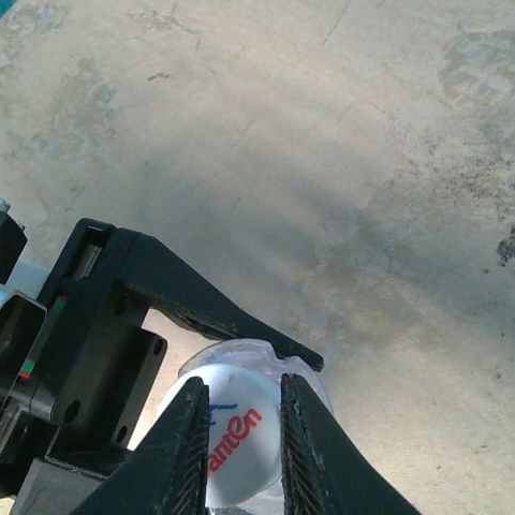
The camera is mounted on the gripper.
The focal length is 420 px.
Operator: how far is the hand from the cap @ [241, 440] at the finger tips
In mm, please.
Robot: It's 15 millimetres.
